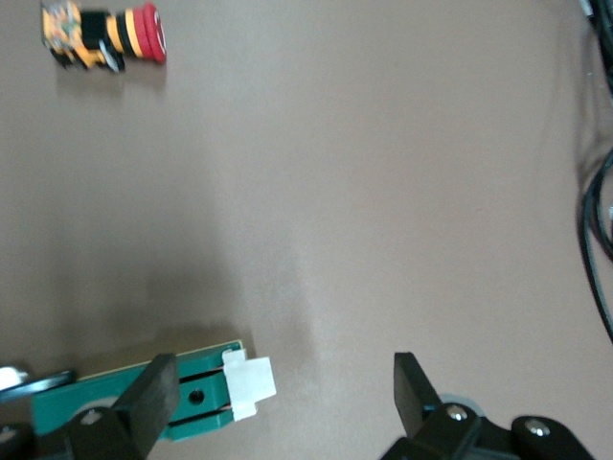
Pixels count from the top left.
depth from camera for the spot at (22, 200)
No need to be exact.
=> ~25 cm
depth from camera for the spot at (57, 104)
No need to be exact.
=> ~26 cm
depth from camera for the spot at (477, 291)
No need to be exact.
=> ~31 cm
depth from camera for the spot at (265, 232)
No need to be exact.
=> ~28 cm
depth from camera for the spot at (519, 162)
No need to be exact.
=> ~34 cm
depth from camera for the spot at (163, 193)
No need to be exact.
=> ~27 cm
